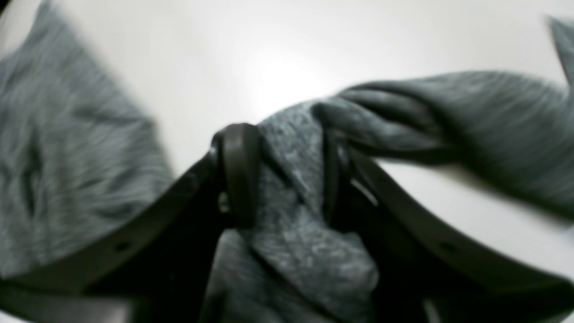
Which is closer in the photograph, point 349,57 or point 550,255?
point 550,255

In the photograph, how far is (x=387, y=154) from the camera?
112mm

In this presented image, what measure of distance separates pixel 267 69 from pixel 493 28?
12.0 centimetres

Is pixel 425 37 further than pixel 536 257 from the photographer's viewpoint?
Yes

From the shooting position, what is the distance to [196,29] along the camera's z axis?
6.92 inches

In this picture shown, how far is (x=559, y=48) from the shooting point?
4.44 inches

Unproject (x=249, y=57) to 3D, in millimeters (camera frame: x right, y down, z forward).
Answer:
(-25, -67, 159)

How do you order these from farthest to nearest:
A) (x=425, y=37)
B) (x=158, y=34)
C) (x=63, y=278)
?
(x=158, y=34) → (x=425, y=37) → (x=63, y=278)

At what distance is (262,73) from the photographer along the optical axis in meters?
0.153

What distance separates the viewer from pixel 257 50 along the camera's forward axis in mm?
159

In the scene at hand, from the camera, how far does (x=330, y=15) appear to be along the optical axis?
0.150m

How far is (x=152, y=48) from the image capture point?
18.2 cm

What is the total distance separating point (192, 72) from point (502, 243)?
19.2 cm

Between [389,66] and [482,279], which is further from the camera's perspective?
[389,66]

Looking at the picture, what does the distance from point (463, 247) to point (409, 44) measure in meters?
0.116

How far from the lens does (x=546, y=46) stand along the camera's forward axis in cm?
11.2

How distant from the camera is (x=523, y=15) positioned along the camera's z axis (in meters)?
0.120

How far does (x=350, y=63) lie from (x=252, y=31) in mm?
71

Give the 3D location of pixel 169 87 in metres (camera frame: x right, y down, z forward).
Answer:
(-0.081, -0.051, 0.168)

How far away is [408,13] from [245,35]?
10.0 centimetres

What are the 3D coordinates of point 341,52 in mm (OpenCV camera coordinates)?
(31, -63, 142)

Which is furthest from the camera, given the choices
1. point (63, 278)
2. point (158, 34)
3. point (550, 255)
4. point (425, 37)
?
point (158, 34)
